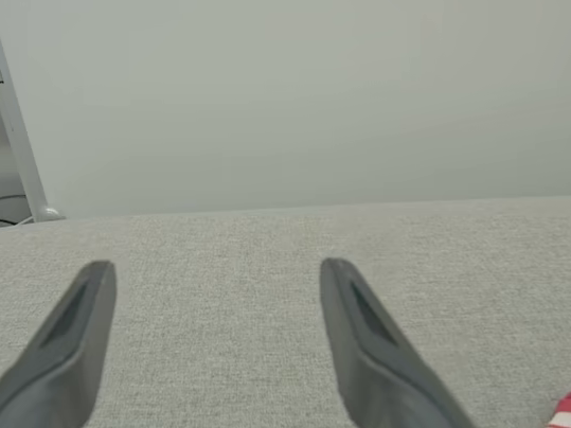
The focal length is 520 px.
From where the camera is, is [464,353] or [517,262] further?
[517,262]

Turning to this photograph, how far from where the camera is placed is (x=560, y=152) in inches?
25.77

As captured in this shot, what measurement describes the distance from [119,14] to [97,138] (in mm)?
157

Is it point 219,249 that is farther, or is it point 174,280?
point 219,249

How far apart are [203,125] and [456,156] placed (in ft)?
0.993

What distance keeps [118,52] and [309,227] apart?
347mm

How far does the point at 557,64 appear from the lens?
605mm

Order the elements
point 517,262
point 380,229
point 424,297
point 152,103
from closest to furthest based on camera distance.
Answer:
1. point 424,297
2. point 517,262
3. point 380,229
4. point 152,103

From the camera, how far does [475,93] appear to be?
24.38 inches

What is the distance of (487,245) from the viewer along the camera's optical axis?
0.373 m

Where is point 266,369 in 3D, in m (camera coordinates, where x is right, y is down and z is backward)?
(-0.010, 0.080, -0.265)

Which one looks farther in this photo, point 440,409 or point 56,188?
point 56,188

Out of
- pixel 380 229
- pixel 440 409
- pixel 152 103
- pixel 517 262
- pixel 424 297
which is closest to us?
pixel 440 409

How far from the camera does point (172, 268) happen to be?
349 millimetres

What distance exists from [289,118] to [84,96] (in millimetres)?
254

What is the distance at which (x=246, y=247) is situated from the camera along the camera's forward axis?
37.5 centimetres

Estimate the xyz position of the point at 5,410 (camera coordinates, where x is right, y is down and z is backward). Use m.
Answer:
(-0.037, 0.026, -0.062)

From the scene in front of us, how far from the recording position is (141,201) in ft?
2.267

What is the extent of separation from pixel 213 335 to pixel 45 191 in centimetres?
50.6

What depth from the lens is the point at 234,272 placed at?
34.2 cm

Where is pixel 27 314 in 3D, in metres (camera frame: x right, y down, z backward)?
(-0.166, 0.064, -0.308)

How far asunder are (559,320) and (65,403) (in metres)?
0.291

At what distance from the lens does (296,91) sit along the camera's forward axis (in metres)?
0.616
